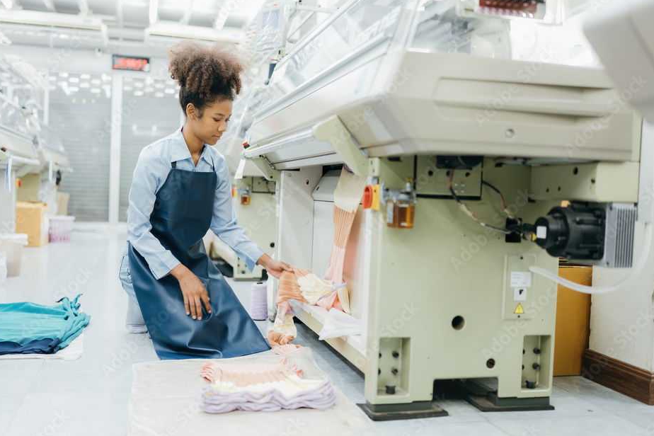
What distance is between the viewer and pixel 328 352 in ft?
8.49

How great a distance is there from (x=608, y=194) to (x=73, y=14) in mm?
9230

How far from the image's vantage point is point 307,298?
2.54 metres

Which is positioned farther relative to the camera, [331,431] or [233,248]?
[233,248]

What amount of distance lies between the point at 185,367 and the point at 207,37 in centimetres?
726

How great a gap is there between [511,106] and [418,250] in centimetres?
54

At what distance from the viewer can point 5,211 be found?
19.0 ft

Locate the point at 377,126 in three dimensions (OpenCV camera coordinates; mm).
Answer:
(152, -275, 1680)

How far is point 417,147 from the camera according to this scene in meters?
1.56

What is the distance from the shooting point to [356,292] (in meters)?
2.41

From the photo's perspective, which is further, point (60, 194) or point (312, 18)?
point (60, 194)

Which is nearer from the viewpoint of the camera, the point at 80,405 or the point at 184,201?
the point at 80,405

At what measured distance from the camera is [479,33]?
5.83ft

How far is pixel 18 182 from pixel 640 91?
7234 mm

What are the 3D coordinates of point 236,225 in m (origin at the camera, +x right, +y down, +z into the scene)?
(-0.44, 0.04, 2.75)

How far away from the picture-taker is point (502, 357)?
194cm

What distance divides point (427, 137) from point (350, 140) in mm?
358

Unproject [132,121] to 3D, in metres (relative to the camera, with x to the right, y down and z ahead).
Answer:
(-3.72, -1.84, 10.62)

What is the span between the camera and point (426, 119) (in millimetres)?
1544

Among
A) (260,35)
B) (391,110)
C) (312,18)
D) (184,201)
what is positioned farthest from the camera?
(312,18)

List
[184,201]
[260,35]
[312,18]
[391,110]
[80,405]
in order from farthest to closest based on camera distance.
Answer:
[312,18]
[260,35]
[184,201]
[80,405]
[391,110]

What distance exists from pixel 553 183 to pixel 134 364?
1752 millimetres

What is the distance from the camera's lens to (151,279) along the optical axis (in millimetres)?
2466
